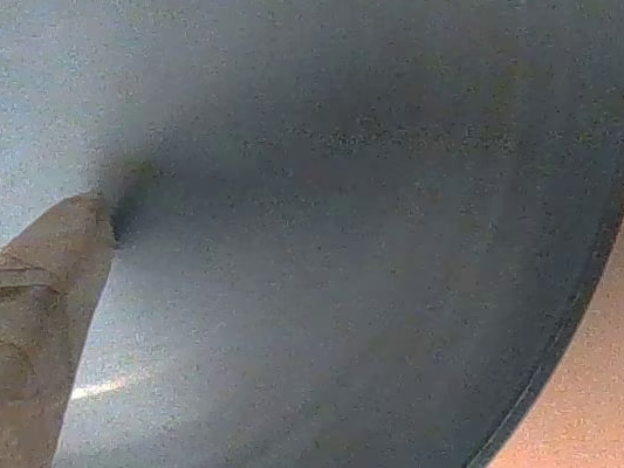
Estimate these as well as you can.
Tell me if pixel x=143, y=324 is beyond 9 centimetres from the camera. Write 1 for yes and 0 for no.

1

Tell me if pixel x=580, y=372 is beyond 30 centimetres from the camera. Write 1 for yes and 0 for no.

0

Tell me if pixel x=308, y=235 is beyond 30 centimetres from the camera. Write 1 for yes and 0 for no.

0

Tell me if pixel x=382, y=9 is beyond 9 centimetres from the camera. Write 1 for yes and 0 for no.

1

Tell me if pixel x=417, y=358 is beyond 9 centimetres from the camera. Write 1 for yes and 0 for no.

1

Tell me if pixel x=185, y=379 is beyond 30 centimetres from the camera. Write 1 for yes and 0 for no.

0

